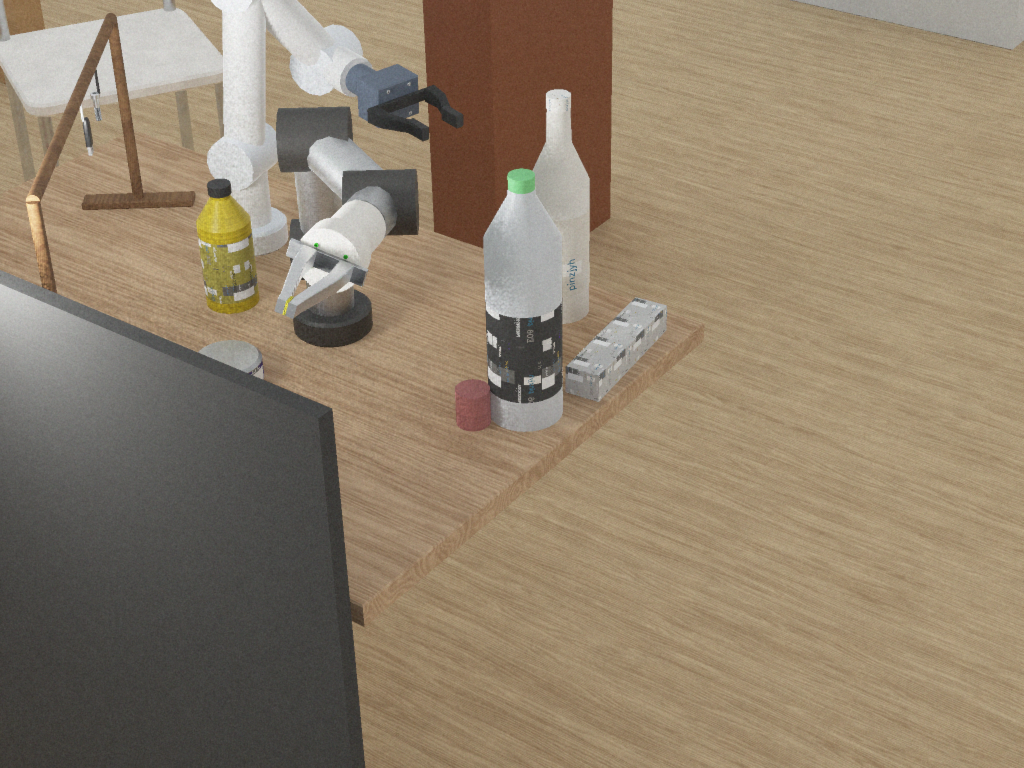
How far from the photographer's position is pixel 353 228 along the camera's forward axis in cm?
188.6

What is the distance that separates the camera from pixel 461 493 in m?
1.963

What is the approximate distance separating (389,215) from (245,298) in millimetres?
385

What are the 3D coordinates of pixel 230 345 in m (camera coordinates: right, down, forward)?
(-0.346, -0.047, 2.168)

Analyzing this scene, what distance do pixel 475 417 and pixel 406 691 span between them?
892 mm

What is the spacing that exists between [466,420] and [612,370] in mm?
194

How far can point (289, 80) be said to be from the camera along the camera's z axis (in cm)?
485.5

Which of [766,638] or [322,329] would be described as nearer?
[322,329]

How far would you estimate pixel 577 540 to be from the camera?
3.127 m

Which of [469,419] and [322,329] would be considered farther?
[322,329]

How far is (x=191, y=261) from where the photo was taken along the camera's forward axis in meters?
2.420

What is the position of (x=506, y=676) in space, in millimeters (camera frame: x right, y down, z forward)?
(-9, 470, 2837)

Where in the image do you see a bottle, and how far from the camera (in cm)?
(227, 252), 225.1 cm

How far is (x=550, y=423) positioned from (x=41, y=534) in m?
0.604

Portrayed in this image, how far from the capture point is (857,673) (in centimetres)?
282.6

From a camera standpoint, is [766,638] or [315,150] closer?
[315,150]

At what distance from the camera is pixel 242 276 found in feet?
7.473

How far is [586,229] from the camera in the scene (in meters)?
2.210
